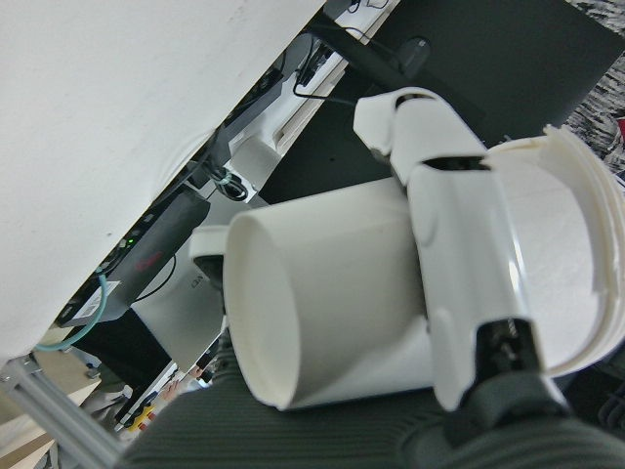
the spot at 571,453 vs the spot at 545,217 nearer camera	The spot at 571,453
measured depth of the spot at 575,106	673 millimeters
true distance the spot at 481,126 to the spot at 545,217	650 millimeters
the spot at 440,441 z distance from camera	80 millimeters
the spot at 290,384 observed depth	91 millimeters
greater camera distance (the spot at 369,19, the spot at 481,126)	The spot at 369,19
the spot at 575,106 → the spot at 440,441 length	735 millimeters
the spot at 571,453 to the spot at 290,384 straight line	50 millimeters
